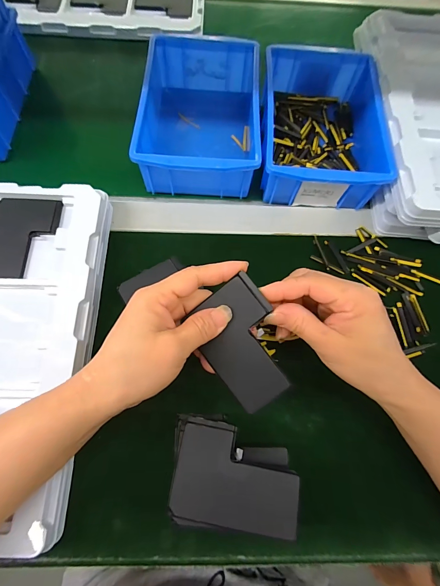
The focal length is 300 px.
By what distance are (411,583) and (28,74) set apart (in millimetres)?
1182

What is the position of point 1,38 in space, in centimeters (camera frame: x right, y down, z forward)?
(-25.3, -29.5, 35.3)

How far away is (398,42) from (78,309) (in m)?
0.488

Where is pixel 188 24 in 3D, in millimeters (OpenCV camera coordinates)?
(-48, -405, 458)

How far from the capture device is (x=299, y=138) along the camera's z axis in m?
0.387

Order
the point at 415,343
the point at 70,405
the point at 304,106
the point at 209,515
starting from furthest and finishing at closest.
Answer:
the point at 304,106 > the point at 415,343 > the point at 209,515 > the point at 70,405

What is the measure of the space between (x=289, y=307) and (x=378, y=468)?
169mm

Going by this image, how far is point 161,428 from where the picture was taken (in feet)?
0.901

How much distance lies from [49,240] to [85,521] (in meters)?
0.254

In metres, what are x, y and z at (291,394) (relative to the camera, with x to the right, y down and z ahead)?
(0.068, 0.096, 0.287)

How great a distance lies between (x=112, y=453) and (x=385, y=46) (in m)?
0.547

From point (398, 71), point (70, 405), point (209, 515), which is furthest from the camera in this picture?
point (398, 71)

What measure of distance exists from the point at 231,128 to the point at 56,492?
0.428 meters

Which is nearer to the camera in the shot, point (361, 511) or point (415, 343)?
point (361, 511)

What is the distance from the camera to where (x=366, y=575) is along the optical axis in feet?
2.778

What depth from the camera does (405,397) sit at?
0.726 ft

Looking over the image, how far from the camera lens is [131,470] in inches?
10.22

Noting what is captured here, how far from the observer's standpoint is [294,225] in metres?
0.350

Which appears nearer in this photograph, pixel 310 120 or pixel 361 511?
pixel 361 511

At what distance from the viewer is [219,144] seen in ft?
1.270

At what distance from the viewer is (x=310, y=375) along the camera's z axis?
29.0cm

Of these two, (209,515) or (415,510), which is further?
(415,510)

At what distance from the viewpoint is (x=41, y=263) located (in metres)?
0.300
